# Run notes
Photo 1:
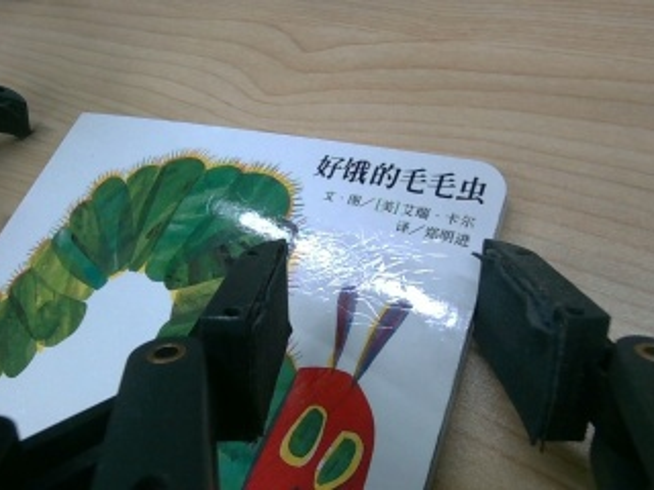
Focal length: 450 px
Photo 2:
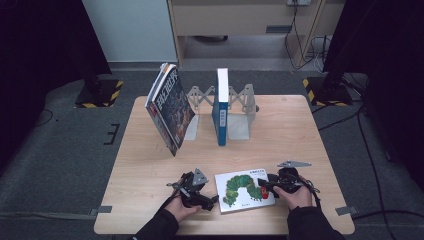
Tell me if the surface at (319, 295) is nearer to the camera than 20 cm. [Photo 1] yes
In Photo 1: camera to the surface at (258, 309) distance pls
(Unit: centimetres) 7.4 cm
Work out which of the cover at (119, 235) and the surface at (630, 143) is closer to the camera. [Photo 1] the surface at (630, 143)
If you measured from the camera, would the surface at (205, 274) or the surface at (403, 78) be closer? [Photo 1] the surface at (205, 274)
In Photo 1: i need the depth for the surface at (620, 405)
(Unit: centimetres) 5.8 cm
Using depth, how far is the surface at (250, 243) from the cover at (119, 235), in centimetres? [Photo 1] 5.9 cm
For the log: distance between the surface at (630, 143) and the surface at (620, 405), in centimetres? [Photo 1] 9.0 cm
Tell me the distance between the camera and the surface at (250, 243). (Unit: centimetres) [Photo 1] 12.9 cm
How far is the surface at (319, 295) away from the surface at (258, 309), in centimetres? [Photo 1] 3.3 cm
